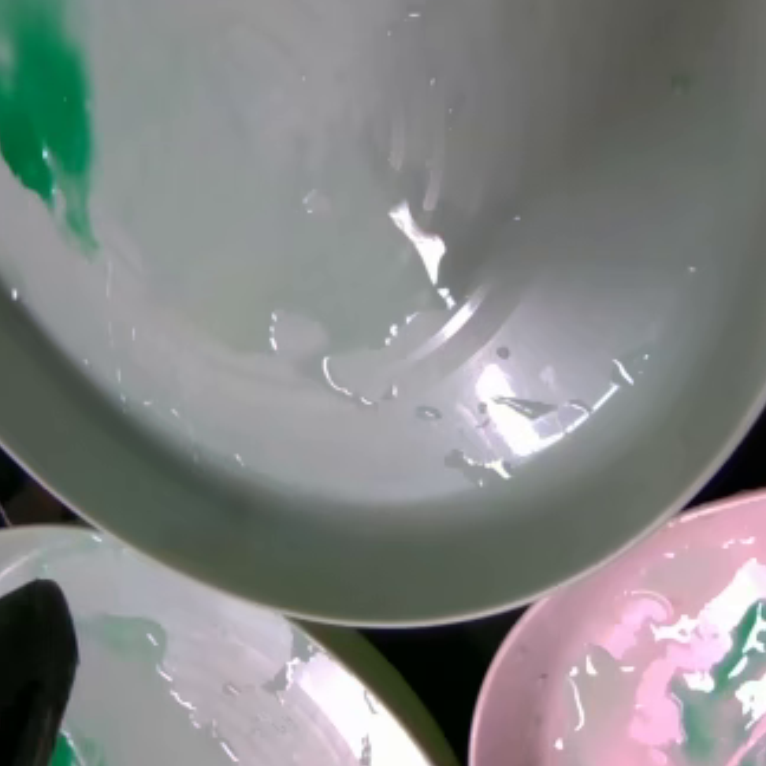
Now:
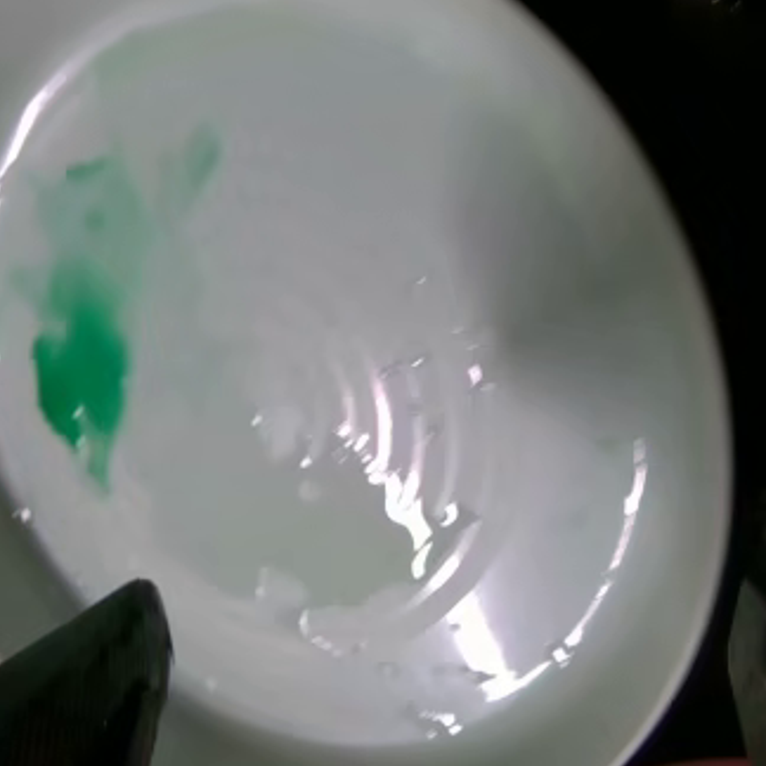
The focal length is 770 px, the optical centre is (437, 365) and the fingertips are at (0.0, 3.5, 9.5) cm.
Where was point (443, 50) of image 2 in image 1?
out of view
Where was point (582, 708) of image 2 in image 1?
[656, 433]
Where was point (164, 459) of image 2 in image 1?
[147, 201]
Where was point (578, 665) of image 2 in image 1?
[649, 385]
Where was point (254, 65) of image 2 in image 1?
out of view
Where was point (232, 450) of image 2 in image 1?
[221, 178]
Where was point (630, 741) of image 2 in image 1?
[710, 461]
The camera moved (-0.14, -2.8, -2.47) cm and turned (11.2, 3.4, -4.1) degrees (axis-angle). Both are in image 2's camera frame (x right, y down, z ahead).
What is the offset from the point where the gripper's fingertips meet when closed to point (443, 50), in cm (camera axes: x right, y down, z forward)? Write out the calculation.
In image 1: out of view, so can't triangulate
Estimated depth ≈ 12.1 cm
Right of the camera = (x - centre x) × depth / focal length = (443 - 437) × 12.1 / 770 = 0.1 cm
Down from the camera = (y - centre y) × depth / focal length = (50 - 365) × 12.1 / 770 = -5.0 cm
From the fingertips = (right, down, depth) - fingertips = (0.1, -5.0, 12.1) - (0.0, 3.5, 9.5) = (0.1, -8.5, 2.6) cm
Is that point where the fingertips would close? no
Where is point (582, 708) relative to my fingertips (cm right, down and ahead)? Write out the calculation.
In image 1: (656, 433)
Lens distortion: small
Corrected for the turn = (656, 433) rotated by (-11.2, -3.4, 4.1) degrees = (604, 602)
Disparity in y = 602 - 708 = -106 px
Pixels from centre = 602 - 365 = 237 px
Depth = (focal length × move down - pixels from centre × move ahead) / disparity = (770 × (-2.8) - 237 × (-2.47)) / (-106) = (-2156 - (-585.39)) / (-106) = -1570.61 / (-106) = 14.8 cm
Right of the camera = (x - centre x) × depth / focal length = (582 - 437) × 14.8 / 770 = 2.8 cm
Down from the camera = (y - centre y) × depth / focal length = (708 - 365) × 14.8 / 770 = 6.6 cm
From the fingertips = (right, down, depth) - fingertips = (2.8, 6.6, 14.8) - (0.0, 3.5, 9.5) = (2.8, 3.1, 5.3) cm
Is that point where the fingertips would close? no
